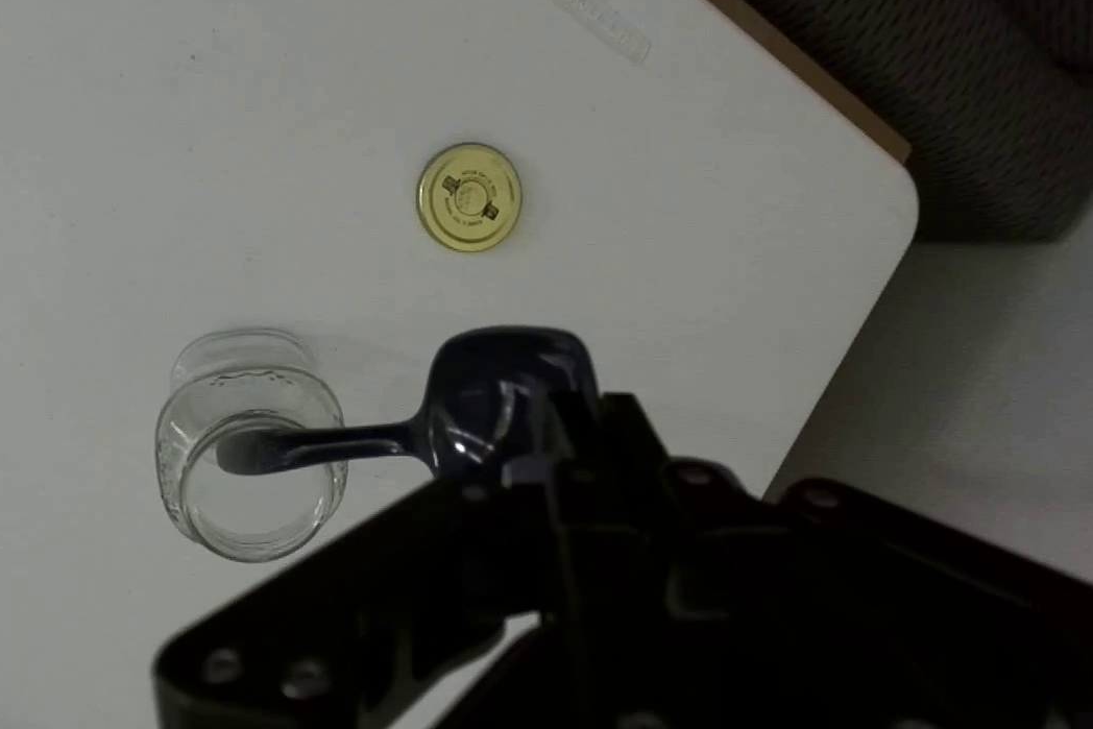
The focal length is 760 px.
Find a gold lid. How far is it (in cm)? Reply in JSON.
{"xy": [468, 198], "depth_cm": 47.3}
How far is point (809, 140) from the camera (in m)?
0.544
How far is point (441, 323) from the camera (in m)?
0.491
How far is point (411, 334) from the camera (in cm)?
48.7
